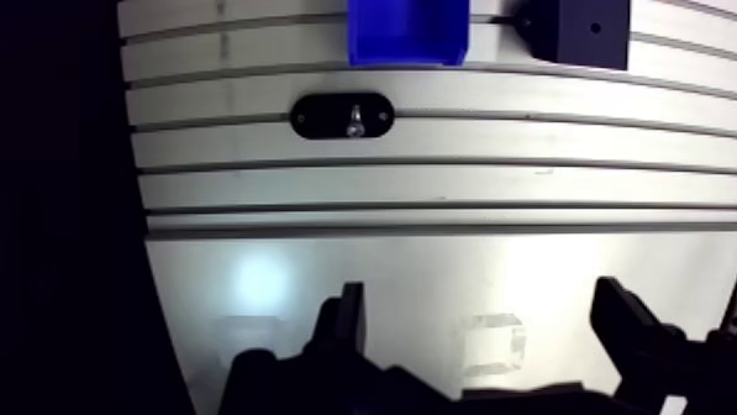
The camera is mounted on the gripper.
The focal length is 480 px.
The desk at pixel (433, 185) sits 50 centimetres from the camera.
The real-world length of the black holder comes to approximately 11 centimetres.
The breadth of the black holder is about 5 centimetres.
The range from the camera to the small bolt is 43 centimetres.
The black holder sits 46 centimetres from the camera.
